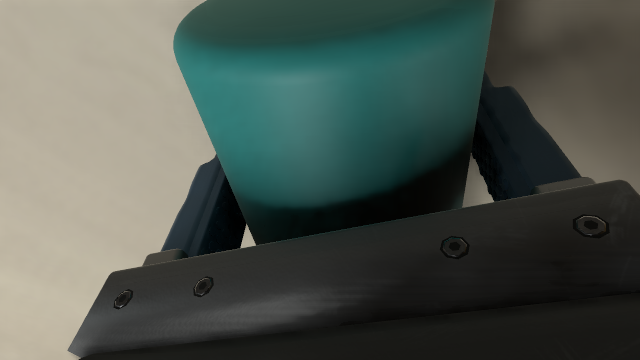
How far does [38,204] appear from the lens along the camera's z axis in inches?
9.01

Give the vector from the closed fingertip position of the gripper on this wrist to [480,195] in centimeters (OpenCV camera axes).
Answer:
(7.2, 3.9, 2.9)

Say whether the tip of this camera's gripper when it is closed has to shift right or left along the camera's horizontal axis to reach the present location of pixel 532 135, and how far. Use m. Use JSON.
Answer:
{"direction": "right", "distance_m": 0.044}

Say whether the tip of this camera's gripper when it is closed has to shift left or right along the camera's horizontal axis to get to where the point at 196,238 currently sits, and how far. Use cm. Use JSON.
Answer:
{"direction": "left", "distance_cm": 4.8}

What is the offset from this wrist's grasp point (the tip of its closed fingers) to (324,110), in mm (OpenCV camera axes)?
(-10, 18, -85)

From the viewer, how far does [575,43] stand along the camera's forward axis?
0.13 m

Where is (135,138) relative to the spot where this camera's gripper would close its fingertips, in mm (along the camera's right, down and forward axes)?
(-108, 9, 33)

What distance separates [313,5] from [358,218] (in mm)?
50

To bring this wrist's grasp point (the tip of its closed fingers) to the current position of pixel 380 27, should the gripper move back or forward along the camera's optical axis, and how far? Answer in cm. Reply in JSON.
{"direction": "back", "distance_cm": 8.9}

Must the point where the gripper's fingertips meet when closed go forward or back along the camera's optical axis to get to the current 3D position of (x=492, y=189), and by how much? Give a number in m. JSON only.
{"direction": "back", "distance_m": 0.049}

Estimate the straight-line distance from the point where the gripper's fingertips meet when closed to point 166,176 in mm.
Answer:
113

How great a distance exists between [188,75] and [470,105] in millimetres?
64

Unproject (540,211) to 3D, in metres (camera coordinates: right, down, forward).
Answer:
(0.038, 0.005, 0.060)

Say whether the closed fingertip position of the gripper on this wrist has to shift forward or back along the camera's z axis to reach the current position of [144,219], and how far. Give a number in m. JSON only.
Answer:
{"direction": "forward", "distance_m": 0.075}

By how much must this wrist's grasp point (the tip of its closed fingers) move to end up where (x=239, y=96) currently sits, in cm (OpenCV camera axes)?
(-2.7, 1.4, -8.2)

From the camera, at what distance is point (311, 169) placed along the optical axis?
7.6 centimetres

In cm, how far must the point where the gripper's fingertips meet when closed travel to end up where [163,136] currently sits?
9.7

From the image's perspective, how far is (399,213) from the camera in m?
0.09

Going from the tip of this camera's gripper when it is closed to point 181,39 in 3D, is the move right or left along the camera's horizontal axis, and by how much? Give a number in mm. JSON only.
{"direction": "left", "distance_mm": 42}

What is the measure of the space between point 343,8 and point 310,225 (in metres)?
0.05
